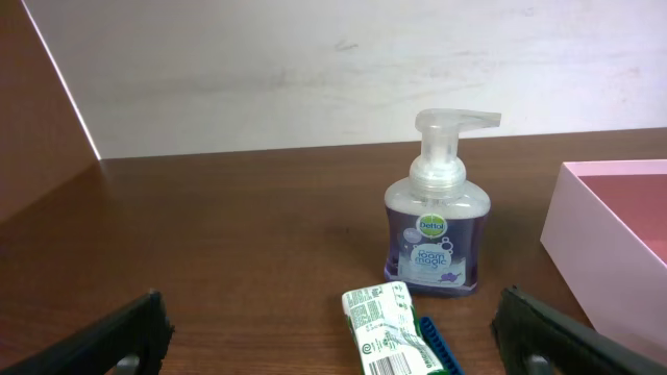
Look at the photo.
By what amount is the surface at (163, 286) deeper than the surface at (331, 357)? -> 8.7 cm
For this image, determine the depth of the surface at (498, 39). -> 52.2 cm
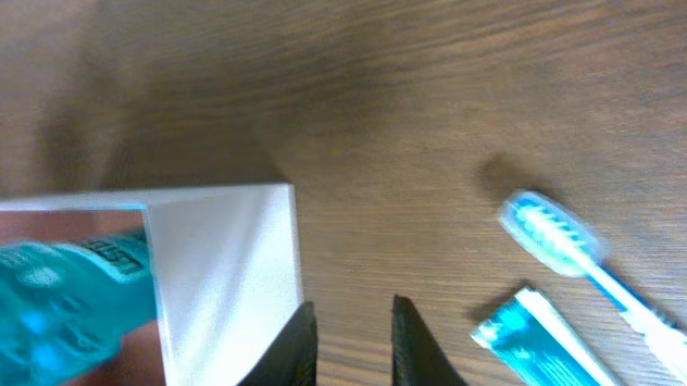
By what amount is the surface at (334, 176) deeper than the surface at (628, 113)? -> 5.6 cm
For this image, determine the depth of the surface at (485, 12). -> 15.5 cm
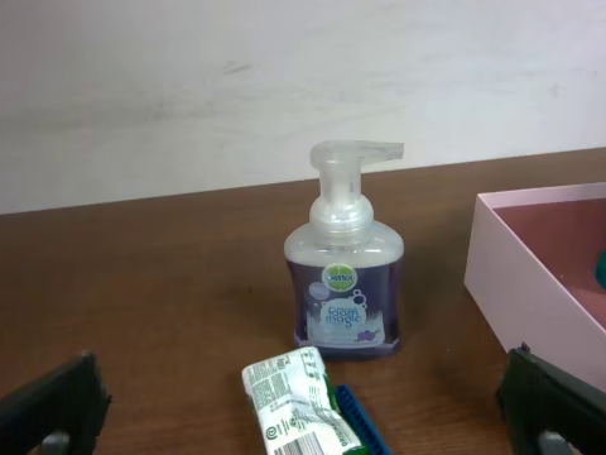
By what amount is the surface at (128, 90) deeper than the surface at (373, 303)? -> 26.9 cm
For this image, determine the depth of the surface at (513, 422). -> 8.9 cm
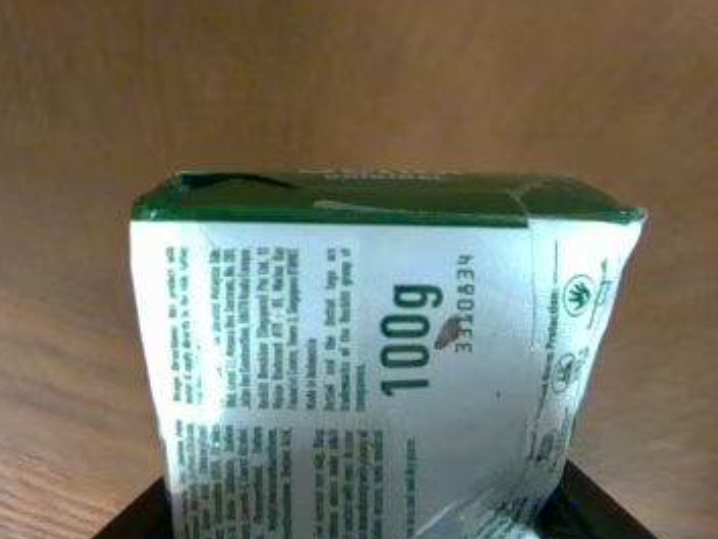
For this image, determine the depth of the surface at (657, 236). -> 15.7 cm
